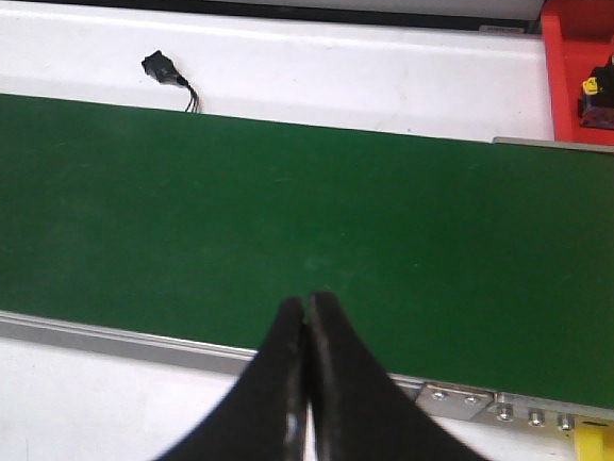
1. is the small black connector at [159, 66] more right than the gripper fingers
No
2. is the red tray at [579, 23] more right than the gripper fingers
Yes
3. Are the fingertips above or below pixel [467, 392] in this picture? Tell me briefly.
The fingertips appear above pixel [467, 392] in the picture.
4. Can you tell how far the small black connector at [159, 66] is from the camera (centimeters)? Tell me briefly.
About 45.6 centimeters from the camera.
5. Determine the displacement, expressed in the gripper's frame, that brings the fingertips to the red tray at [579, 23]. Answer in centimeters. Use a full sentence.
It's 22.8 centimeters to the right, 5.0 centimeters up and 35.7 centimeters forward.
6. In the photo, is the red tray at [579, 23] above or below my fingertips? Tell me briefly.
The red tray at [579, 23] appears above the fingertips in the photo.
